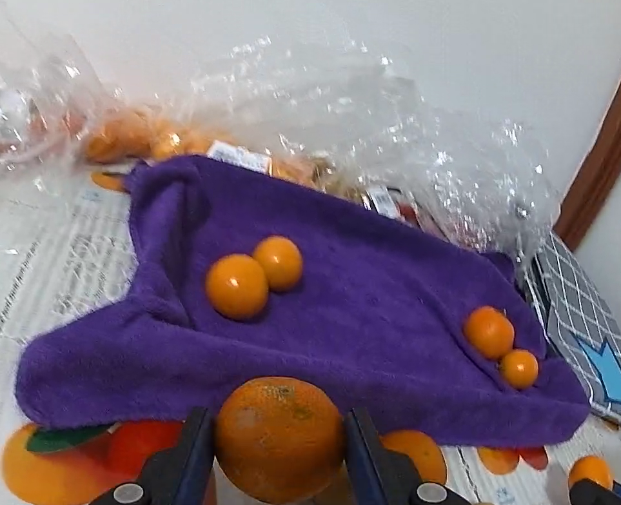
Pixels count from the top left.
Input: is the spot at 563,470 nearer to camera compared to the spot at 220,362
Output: Nope.
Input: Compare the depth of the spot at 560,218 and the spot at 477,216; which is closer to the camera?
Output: The spot at 477,216.
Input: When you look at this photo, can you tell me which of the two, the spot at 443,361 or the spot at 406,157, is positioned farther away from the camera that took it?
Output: The spot at 406,157.
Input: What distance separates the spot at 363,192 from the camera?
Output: 40.0 centimetres.
